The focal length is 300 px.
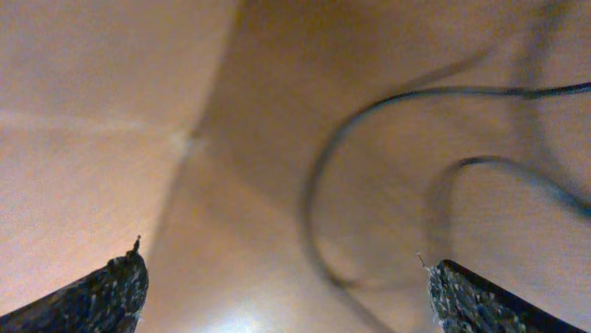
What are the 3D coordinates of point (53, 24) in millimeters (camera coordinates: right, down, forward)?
(-121, -71, 147)

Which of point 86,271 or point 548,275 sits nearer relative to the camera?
point 548,275

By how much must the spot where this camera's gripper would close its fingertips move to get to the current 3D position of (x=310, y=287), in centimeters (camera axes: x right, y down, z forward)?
(1.1, 5.1, 11.6)

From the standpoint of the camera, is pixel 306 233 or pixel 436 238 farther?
pixel 306 233

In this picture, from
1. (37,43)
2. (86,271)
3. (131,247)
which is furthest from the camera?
(131,247)

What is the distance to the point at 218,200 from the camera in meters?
0.25

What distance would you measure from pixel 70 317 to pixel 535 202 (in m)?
0.19

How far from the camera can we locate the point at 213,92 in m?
0.24

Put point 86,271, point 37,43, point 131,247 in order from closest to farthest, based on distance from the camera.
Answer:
point 37,43 → point 86,271 → point 131,247

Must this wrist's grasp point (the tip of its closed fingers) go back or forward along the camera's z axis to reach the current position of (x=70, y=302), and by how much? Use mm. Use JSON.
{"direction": "back", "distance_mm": 31}

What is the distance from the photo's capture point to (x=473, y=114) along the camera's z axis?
0.16 metres

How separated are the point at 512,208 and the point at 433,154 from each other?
0.05 m

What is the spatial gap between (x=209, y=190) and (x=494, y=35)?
0.716 ft

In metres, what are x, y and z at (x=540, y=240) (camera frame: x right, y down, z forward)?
(0.123, 0.037, 0.150)

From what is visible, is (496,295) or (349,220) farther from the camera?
(349,220)

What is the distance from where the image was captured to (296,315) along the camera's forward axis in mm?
218

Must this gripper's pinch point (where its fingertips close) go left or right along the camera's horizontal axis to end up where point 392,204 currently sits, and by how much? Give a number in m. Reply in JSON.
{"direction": "right", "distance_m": 0.060}

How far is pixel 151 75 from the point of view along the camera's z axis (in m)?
0.20

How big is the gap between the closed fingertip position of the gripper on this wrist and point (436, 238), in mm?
112

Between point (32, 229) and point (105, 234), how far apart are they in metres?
0.05

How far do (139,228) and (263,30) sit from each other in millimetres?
195

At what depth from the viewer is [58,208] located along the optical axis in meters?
0.19

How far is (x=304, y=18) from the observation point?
0.665 feet

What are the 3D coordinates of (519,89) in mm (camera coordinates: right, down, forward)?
(113, -40, 150)

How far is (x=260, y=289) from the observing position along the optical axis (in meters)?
0.23

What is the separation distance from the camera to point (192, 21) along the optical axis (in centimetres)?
20.4

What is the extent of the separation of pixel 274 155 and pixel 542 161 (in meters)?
0.16
